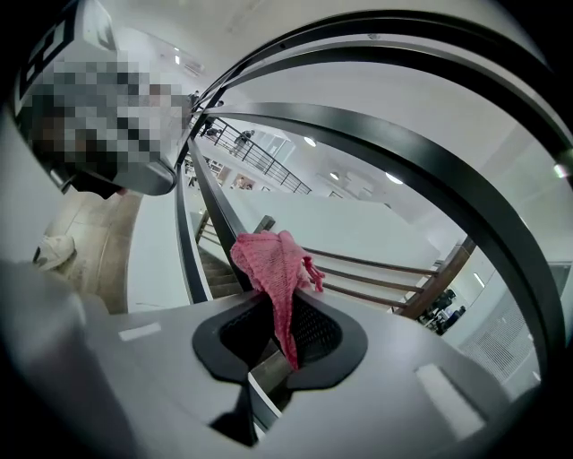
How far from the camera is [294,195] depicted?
177.2cm

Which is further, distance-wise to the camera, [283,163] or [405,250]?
[283,163]

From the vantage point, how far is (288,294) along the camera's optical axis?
0.297ft

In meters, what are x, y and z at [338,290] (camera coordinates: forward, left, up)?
(1.193, -0.521, -0.642)

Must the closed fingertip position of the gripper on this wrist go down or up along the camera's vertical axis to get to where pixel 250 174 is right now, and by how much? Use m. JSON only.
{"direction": "up", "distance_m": 1.962}

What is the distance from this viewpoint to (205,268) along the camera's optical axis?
67.67 inches

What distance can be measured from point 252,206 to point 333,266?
1.569 meters

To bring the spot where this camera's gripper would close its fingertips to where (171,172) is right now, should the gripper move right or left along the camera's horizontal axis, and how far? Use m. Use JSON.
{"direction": "left", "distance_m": 0.095}

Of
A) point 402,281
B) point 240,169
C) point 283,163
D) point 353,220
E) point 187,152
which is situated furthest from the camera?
point 283,163

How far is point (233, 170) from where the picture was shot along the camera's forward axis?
458.8 cm

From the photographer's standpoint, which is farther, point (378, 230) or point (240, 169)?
point (240, 169)

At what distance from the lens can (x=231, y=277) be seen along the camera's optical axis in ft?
5.271

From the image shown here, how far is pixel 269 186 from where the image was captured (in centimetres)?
588.1

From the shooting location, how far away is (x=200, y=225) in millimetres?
3195

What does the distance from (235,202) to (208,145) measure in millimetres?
2386

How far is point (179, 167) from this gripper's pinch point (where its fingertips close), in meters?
0.854

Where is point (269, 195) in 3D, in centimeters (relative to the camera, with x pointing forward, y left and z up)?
(204.3, 25.8, 44.4)

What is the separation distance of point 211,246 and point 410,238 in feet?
10.703

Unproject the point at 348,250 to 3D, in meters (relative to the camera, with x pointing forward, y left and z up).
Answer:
(1.238, -0.619, -0.256)

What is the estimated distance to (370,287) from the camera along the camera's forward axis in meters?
1.047

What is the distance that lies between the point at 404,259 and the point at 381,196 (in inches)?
196.93

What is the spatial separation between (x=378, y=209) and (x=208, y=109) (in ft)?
4.972

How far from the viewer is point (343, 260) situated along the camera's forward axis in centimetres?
123.0

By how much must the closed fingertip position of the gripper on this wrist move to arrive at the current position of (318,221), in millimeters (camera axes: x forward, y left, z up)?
(1392, -376, 83)

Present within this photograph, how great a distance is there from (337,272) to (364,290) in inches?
12.54

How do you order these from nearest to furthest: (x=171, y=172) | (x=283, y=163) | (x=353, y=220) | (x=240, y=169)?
1. (x=171, y=172)
2. (x=353, y=220)
3. (x=240, y=169)
4. (x=283, y=163)

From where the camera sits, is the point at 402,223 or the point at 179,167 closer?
the point at 179,167
